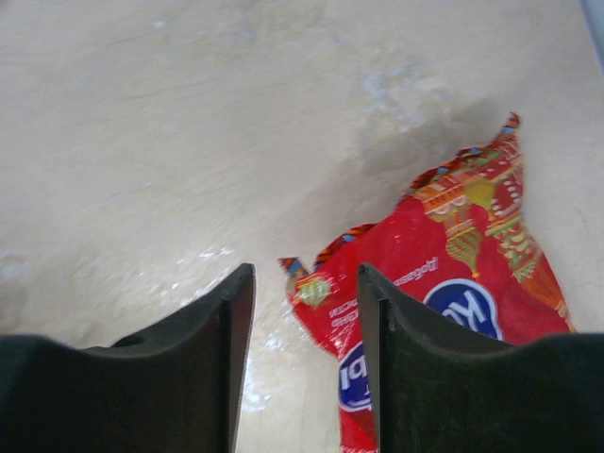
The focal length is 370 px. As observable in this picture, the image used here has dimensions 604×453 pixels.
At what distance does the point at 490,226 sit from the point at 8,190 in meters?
0.38

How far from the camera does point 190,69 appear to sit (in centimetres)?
28.9

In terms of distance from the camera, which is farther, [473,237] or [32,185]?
[32,185]

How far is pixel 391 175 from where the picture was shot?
11.29 inches

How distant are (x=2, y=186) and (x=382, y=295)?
0.36m

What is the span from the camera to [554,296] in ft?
0.80

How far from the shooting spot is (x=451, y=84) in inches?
10.78

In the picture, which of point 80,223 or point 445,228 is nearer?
point 445,228

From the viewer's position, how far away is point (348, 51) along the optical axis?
277mm

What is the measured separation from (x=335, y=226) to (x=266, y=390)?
0.16m

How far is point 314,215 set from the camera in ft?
0.97

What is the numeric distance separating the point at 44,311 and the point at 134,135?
18.1 cm

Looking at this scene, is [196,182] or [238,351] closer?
[238,351]

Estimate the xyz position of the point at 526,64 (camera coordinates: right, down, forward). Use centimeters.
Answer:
(15.9, -12.2, 26.8)

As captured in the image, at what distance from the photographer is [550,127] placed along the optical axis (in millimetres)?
272

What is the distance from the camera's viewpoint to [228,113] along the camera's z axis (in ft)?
0.95

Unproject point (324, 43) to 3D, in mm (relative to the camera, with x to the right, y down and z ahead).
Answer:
(12, -141, 278)

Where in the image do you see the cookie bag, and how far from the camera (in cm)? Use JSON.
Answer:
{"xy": [453, 274], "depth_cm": 21.1}
